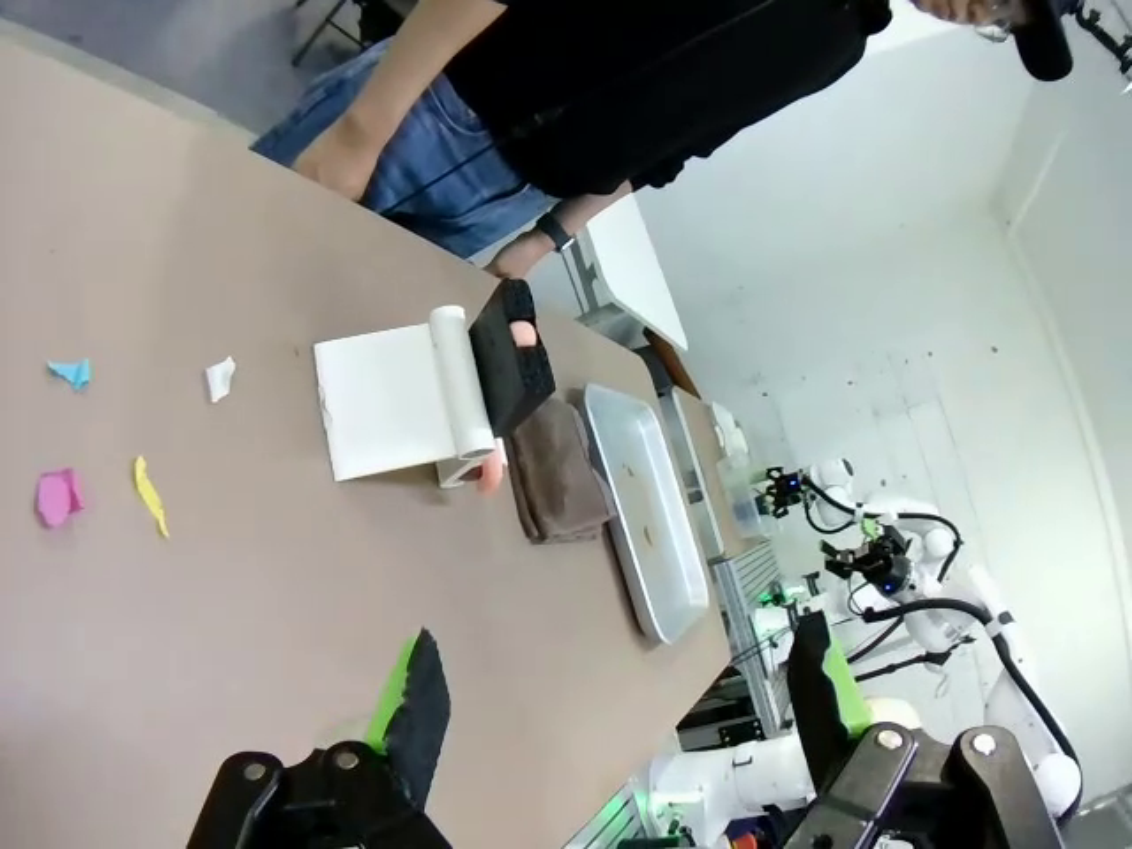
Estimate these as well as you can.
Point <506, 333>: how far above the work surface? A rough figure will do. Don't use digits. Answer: six inches
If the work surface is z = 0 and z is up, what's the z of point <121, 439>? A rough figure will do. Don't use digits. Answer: zero inches
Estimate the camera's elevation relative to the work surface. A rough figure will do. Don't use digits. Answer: twelve inches
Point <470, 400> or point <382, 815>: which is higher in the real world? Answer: point <382, 815>
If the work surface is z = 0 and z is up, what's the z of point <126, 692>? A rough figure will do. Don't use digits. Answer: zero inches
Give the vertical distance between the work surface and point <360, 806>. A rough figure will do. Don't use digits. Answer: nine inches
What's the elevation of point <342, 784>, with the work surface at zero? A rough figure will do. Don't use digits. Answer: nine inches
